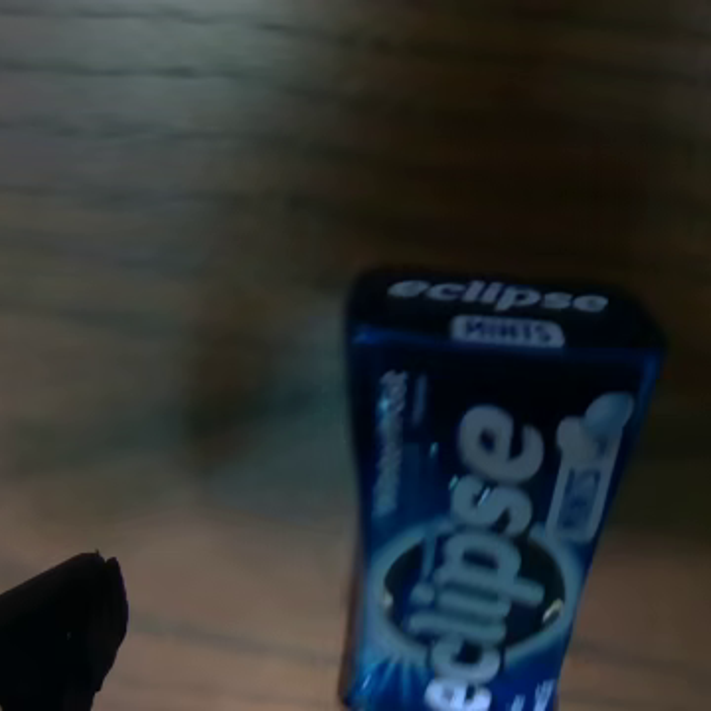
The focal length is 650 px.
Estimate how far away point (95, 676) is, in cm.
8.9
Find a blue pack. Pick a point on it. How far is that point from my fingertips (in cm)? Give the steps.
Where the fingertips would meet: pixel (433, 560), depth ≈ 9.9 cm
Blue pack: pixel (498, 518), depth ≈ 9.0 cm
Forward = object depth - fingertip depth = 9.0 - 9.9 = -0.9 cm
Right of the fingertips ≈ 0.9 cm
Down from the fingertips ≈ -0.9 cm
Straight-line distance = sqrt(forward^2 + right^2 + down^2) = sqrt((-0.9)^2 + 0.9^2 + (-0.9)^2) = 1.6 cm
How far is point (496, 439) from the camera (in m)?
0.084
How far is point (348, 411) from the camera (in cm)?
10.9
